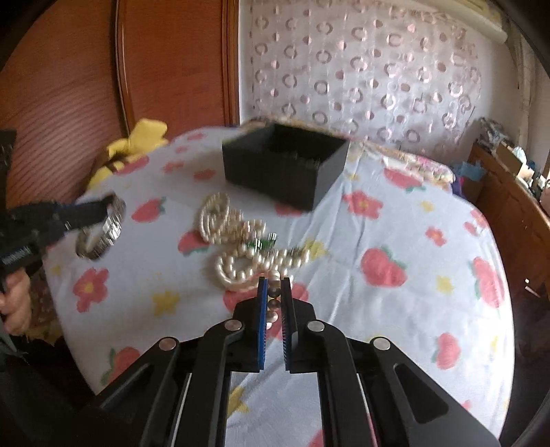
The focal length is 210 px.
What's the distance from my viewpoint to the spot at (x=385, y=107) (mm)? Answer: Approximately 1495 mm.
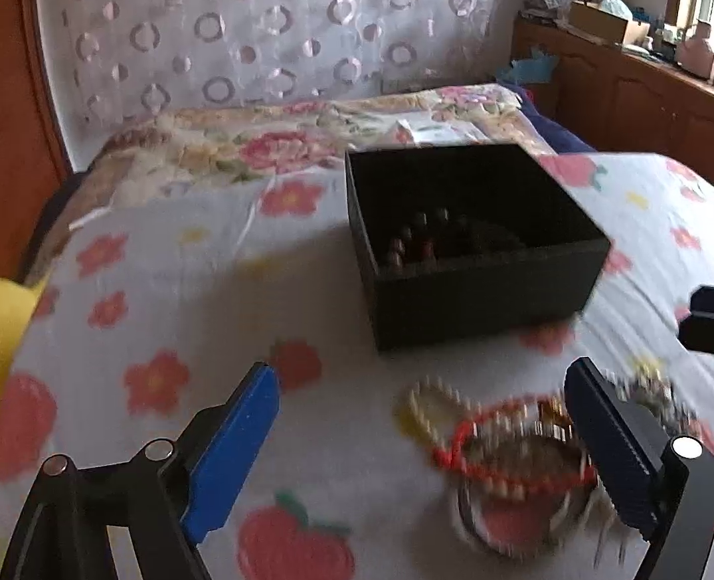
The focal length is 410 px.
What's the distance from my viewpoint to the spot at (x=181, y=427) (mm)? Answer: Approximately 186 mm.
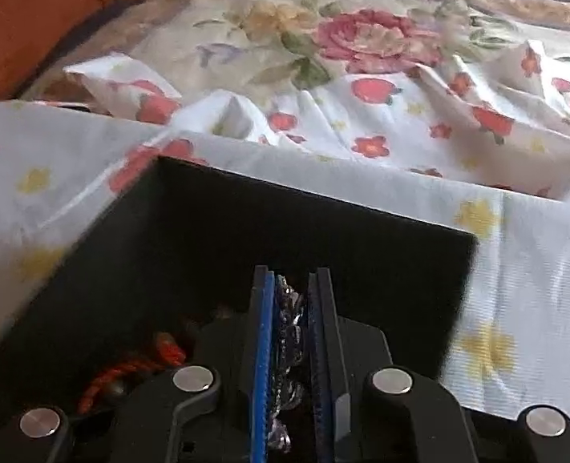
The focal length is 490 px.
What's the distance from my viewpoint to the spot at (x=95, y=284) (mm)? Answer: Approximately 174 mm.
